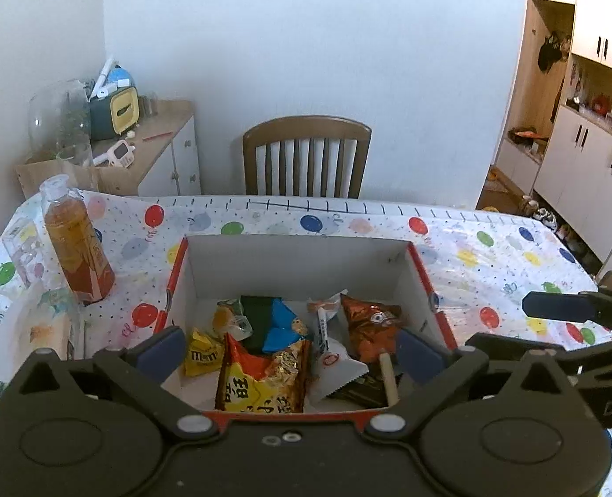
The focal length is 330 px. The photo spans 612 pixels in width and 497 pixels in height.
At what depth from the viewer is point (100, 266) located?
0.390 meters

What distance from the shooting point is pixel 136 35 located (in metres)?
0.873

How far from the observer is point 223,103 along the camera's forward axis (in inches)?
42.82

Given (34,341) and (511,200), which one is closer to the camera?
(34,341)

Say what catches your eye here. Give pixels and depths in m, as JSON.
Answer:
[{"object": "cluttered sideboard", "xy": [159, 147], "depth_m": 0.780}, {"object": "wooden chair", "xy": [306, 156], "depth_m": 1.113}, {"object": "balloon-print tablecloth", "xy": [497, 253], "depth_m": 0.569}, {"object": "wooden stick", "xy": [388, 378], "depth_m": 0.311}, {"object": "brown Oreo packet", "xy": [370, 328], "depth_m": 0.351}, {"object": "white wrapper", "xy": [330, 350], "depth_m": 0.325}]

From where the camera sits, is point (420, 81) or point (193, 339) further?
point (420, 81)

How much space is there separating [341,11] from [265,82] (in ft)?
1.248

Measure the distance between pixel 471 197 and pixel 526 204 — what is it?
131.8cm

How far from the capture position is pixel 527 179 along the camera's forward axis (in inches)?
92.64

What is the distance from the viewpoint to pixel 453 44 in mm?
972

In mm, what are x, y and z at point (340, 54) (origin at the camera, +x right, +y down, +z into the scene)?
(125, -682, 1007)

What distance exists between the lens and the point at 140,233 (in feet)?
1.722

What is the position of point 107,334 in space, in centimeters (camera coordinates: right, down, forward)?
(-25.3, 11.0, 35.3)

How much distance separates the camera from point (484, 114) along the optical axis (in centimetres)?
115.3

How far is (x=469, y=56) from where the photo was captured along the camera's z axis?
99.8cm

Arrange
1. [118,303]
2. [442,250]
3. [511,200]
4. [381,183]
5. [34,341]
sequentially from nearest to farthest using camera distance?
[34,341] → [118,303] → [442,250] → [381,183] → [511,200]

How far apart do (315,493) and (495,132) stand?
1.534 metres

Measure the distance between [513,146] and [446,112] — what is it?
1.920m
